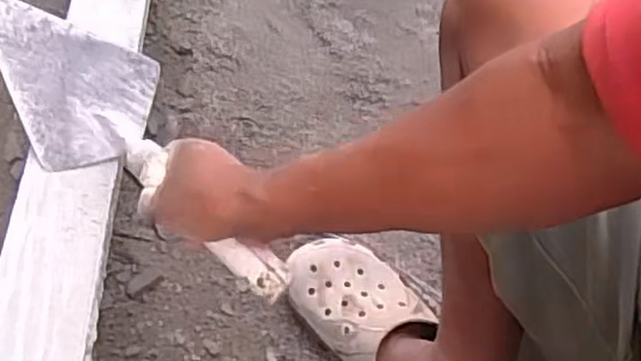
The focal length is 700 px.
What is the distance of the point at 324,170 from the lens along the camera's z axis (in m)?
0.439

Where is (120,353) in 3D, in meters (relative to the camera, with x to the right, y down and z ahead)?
(-0.207, 0.177, 0.714)

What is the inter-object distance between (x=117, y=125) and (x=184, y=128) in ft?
0.965

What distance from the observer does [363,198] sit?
1.413 ft

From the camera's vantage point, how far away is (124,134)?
1.983 feet

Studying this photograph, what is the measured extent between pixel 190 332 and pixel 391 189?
408 millimetres

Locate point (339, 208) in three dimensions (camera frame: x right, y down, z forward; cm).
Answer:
(1.1, 1.8, 44.8)

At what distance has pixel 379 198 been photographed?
421mm

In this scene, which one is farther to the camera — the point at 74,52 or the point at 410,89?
the point at 410,89

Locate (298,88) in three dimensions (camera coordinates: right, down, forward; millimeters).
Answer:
(-33, -128, 965)

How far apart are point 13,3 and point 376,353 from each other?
0.467 meters

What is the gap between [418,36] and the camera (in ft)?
3.401

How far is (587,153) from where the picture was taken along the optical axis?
36.4cm

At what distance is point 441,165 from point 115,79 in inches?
13.27

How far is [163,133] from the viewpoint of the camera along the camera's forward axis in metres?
0.888

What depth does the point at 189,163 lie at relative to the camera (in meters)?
0.516

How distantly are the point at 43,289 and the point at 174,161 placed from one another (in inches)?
5.49

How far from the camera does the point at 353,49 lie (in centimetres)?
101.5

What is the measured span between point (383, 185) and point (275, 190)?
83mm
